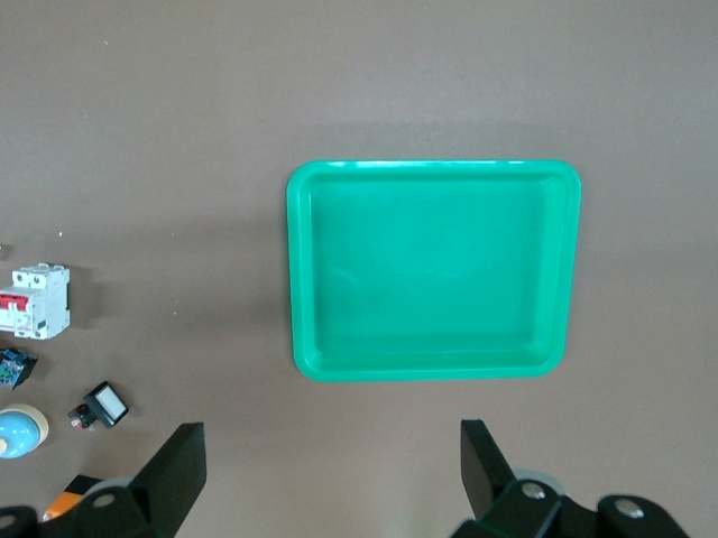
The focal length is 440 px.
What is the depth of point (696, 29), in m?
0.478
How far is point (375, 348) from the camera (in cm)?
55.2
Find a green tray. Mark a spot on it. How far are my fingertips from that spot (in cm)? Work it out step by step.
Where the fingertips would meet: at (333, 428), depth: about 16.4 cm
Green tray: at (432, 270), depth: about 53.2 cm
Forward = object depth - fingertip depth = 53.2 - 16.4 = 36.8 cm
Right of the fingertips: about 9.7 cm
Down from the fingertips: about -6.0 cm
Distance = sqrt(forward^2 + right^2 + down^2) = sqrt(36.8^2 + 9.7^2 + (-6.0)^2) = 38.5 cm
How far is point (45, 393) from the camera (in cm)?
55.2
